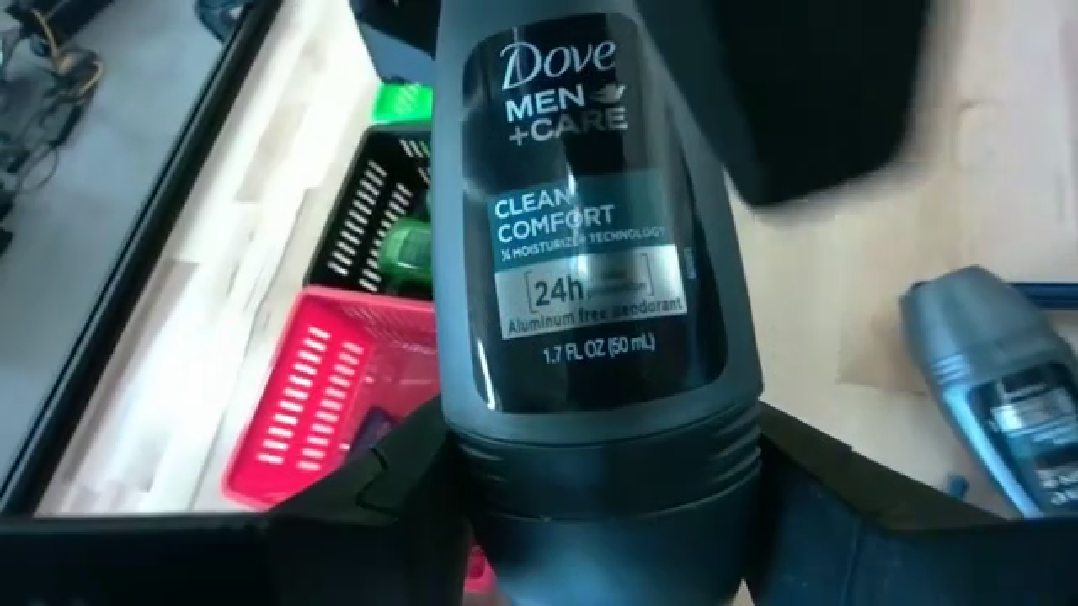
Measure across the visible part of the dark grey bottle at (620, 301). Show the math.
Physical size ≈ 4.3 cm
Edge pixels: (436, 307), (746, 297)
Size in the image = √((746 − 436)² + (307 − 297)²) = 310 px
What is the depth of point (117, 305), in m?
0.417
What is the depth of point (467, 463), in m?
0.076
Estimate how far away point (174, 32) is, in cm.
234.1
